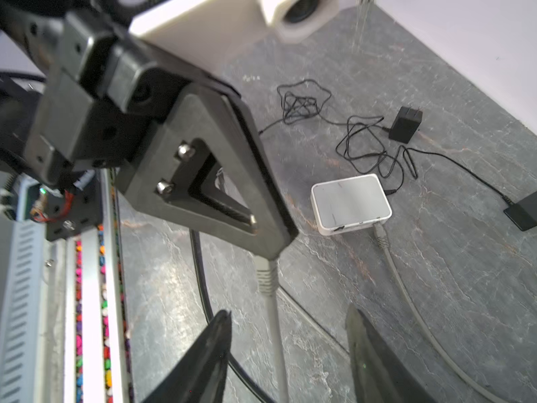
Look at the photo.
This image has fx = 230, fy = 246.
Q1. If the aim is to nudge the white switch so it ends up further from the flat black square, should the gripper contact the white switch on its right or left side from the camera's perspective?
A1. right

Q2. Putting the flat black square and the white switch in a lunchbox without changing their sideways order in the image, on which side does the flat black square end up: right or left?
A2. right

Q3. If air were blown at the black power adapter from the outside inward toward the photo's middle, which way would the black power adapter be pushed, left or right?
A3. left

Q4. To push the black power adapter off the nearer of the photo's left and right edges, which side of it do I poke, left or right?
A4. left

